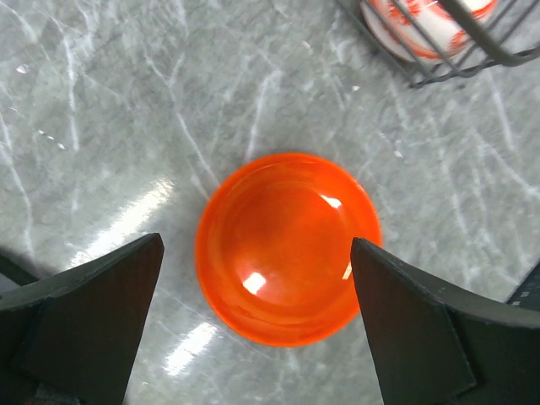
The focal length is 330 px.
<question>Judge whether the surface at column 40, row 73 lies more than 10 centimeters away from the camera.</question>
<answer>Yes.</answer>
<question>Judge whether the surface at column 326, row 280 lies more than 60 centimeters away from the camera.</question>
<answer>No.</answer>
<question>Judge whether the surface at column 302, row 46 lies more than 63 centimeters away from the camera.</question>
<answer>No.</answer>
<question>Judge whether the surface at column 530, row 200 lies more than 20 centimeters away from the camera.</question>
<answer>Yes.</answer>
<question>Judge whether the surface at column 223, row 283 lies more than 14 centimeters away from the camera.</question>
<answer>Yes.</answer>
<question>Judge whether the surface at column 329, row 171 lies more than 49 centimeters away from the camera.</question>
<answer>No.</answer>
